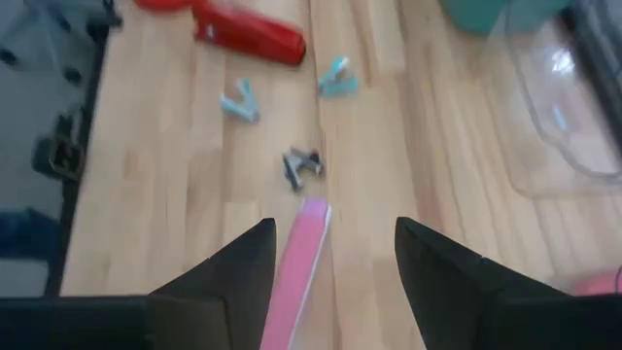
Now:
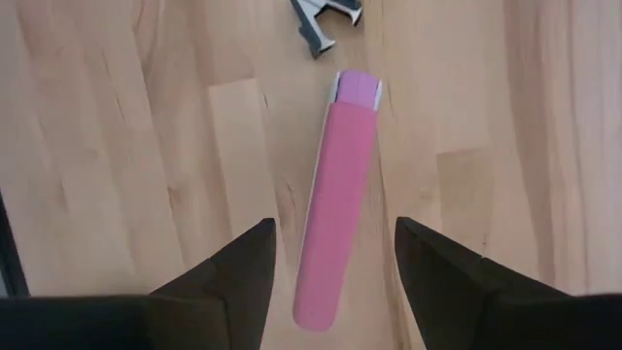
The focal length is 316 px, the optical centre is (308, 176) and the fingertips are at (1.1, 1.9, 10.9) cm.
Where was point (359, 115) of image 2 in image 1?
[313, 221]
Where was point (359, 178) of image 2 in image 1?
[309, 262]
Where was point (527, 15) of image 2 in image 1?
[425, 178]
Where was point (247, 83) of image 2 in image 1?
[251, 203]
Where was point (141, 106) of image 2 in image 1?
[179, 210]
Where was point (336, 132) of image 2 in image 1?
[298, 230]
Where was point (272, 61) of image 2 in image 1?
[268, 192]
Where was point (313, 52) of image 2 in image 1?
[294, 189]
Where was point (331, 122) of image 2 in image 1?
[296, 223]
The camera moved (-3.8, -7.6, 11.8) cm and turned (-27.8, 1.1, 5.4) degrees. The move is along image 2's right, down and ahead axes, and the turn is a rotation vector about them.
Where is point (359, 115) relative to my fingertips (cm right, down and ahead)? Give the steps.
Same point in image 1: (313, 221)
Lens distortion: small
Without the rotation = (313, 221) rotated by (27.8, -1.1, -5.4) degrees = (304, 63)
Shift in x = 304 - 359 = -55 px
Pixels from centre = 304 - 308 = -4 px
Depth = (focal length * move right - pixels from centre * move ahead) / shift = (316 * (-3.8) - (-4) * 11.8) / (-55) = (-1200.8 - (-47.2)) / (-55) = -1153.6 / (-55) = 21.0 cm
Right of the camera = (x - centre x) * depth / focal length = (359 - 308) * 21.0 / 316 = 3.4 cm
Down from the camera = (y - centre y) * depth / focal length = (115 - 176) * 21.0 / 316 = -4.1 cm
From the fingertips = (right, down, depth) - fingertips = (3.4, -4.1, 21.0) - (1.1, 1.9, 10.9) = (2.3, -6.0, 10.1) cm
Between the fingers? no
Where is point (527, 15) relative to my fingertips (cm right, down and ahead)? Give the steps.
Same point in image 1: (425, 178)
Lens distortion: small
Without the rotation = (425, 178) rotated by (27.8, -1.1, -5.4) degrees = (425, 0)
Shift in x = 425 - 527 = -102 px
Pixels from centre = 425 - 308 = 117 px
Depth = (focal length * move right - pixels from centre * move ahead) / shift = (316 * (-3.8) - 117 * 11.8) / (-102) = (-1200.8 - 1380.6) / (-102) = -2581.4 / (-102) = 25.3 cm
Right of the camera: about 17.8 cm
Down from the camera: about -13.1 cm
From the fingertips = (right, down, depth) - fingertips = (17.8, -13.1, 25.3) - (1.1, 1.9, 10.9) = (16.7, -15.0, 14.4) cm
Between the fingers? no
